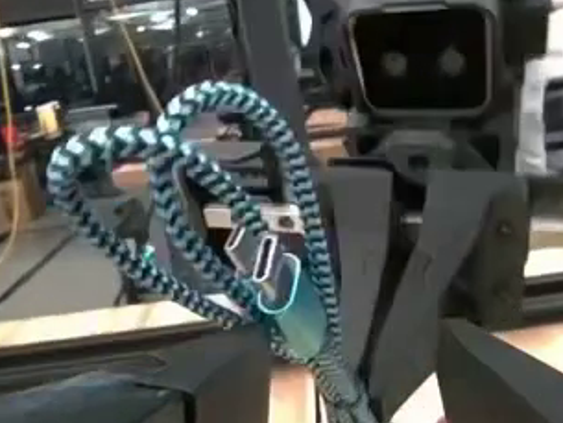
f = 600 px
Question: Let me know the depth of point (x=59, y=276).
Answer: 340.4 centimeters

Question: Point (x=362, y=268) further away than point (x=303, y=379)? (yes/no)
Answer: no

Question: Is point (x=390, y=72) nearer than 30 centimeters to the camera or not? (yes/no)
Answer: yes

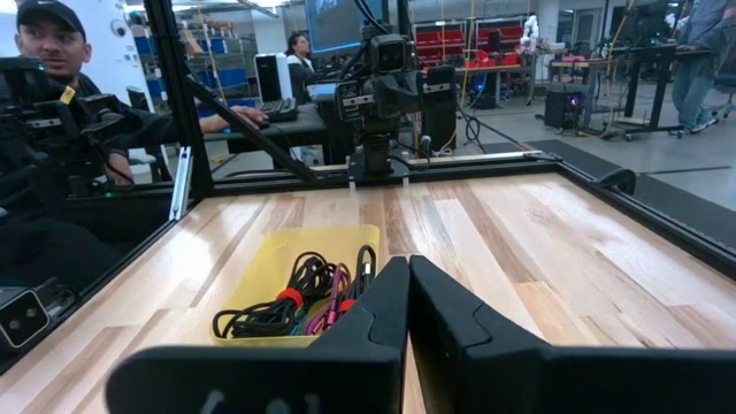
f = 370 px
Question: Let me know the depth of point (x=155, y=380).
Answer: 3.7 centimeters

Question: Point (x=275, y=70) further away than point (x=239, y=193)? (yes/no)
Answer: yes

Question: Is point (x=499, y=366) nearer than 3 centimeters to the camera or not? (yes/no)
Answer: no

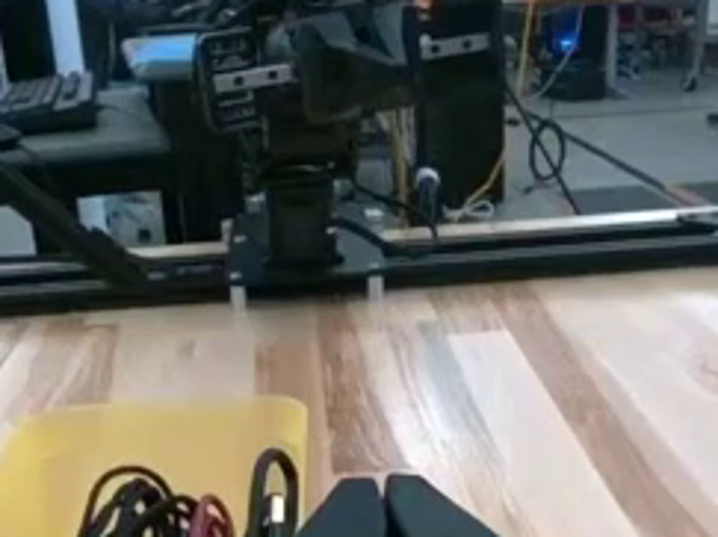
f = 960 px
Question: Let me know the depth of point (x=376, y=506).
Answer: 9.6 centimeters

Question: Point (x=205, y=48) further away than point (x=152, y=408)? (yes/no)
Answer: yes

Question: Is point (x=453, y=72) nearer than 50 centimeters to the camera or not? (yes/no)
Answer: no

